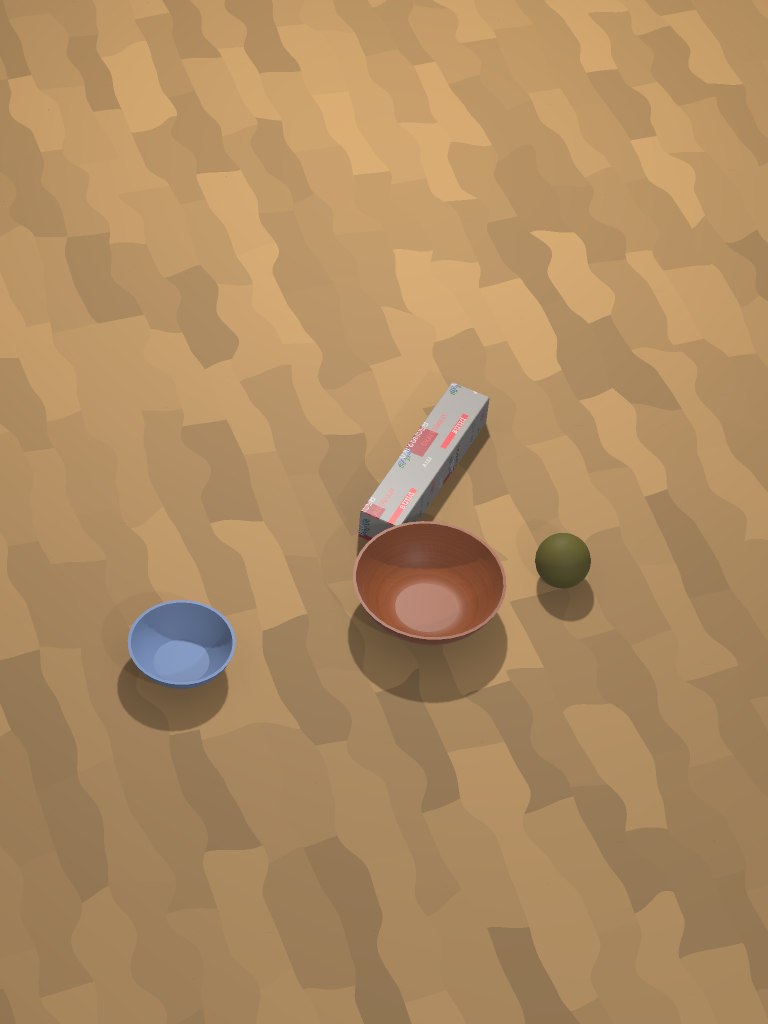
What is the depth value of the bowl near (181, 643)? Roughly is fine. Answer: around 249 centimeters
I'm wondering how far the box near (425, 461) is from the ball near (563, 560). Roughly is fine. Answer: around 19 centimeters
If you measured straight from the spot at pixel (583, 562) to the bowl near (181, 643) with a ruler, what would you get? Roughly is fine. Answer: around 41 centimeters
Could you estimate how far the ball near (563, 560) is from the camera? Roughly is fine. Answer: around 253 centimeters
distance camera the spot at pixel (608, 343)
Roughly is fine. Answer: around 281 centimeters
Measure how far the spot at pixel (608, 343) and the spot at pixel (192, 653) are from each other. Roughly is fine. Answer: around 64 centimeters
